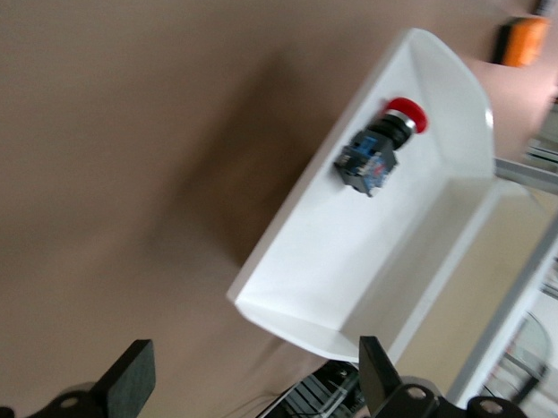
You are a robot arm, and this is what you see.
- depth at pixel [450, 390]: 321 mm
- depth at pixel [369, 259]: 395 mm
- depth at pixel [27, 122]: 253 mm
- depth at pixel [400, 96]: 302 mm
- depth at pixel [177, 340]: 462 mm
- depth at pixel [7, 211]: 268 mm
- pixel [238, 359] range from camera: 585 mm
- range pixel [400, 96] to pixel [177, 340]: 399 mm
